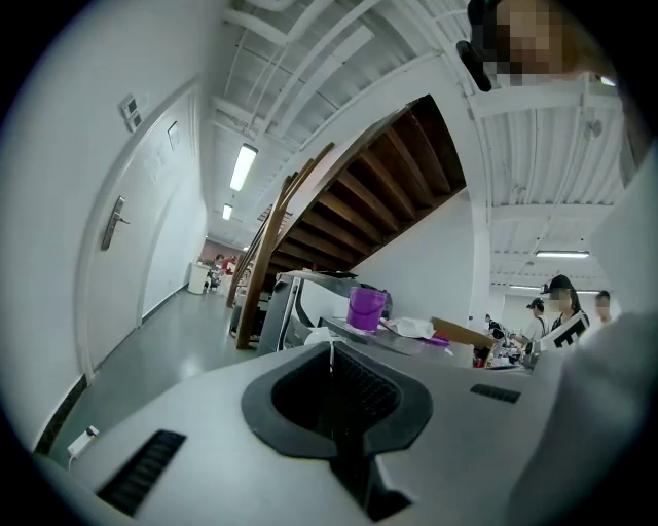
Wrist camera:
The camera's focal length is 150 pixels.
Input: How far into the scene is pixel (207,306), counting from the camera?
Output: 266 centimetres from the camera.
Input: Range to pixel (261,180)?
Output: 252 centimetres from the camera.
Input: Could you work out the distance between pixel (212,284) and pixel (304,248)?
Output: I'd say 375 centimetres.
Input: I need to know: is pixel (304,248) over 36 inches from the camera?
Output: yes
